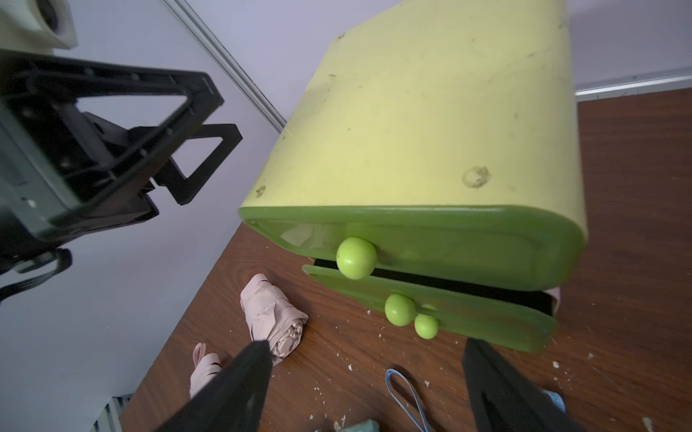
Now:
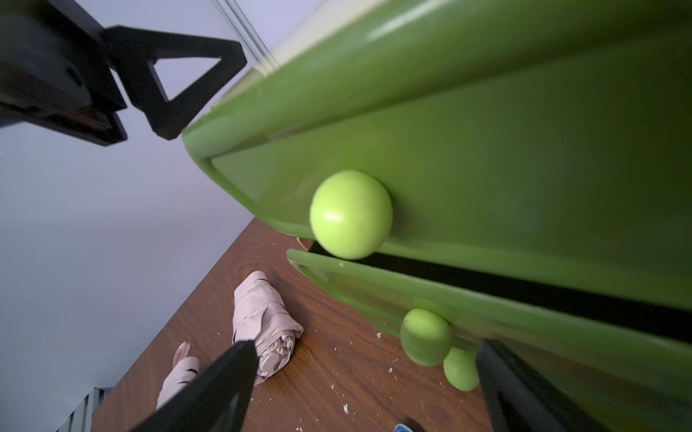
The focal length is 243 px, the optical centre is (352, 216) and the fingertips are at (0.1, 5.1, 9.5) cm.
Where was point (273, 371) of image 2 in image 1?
[289, 351]
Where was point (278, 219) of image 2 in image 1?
[299, 248]
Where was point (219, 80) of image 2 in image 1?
[222, 156]
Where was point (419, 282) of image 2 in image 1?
[394, 281]
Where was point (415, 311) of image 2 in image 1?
[392, 295]
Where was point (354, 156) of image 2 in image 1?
[356, 232]
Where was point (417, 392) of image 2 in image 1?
[400, 346]
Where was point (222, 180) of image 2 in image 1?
[262, 230]
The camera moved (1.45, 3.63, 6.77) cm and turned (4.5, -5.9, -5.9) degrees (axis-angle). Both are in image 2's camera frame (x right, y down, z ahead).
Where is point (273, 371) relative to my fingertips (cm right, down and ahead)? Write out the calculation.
Same point in image 1: (289, 351)
Lens distortion: small, but non-square pixels can throw off triangulation
Depth by eye ~ 27.9 cm
Right of the camera ~ -9.1 cm
Down from the camera ~ 16.7 cm
Offset = (right, down, depth) - fingertips = (-9.1, 16.7, 27.9) - (0.1, 5.1, 9.5) = (-9.2, 11.6, 18.4) cm
If I closed now, would that point be between the fingertips? no
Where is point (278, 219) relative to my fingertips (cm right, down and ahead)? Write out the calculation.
Same point in image 1: (299, 248)
Lens distortion: small
Corrected for the turn = (299, 248) rotated by (-4.5, 5.9, 5.9) degrees = (320, 263)
Disparity in y = 263 - 219 = 44 px
Pixels from centre = 263 - 216 = 47 px
Depth = (focal length * move down - pixels from centre * move ahead) / disparity = (243 * 3.63 - 47 * 6.77) / 44 = (882.09 - 318.19) / 44 = 563.9 / 44 = 12.8 cm
Right of the camera = (x - centre x) * depth / focal length = (278 - 352) * 12.8 / 243 = -3.9 cm
Down from the camera = (y - centre y) * depth / focal length = (219 - 216) * 12.8 / 243 = 0.2 cm
Offset = (right, down, depth) - fingertips = (-3.9, 0.2, 12.8) - (0.1, 5.1, 9.5) = (-4.0, -4.9, 3.3) cm
If I closed now, would that point be between the fingertips? no
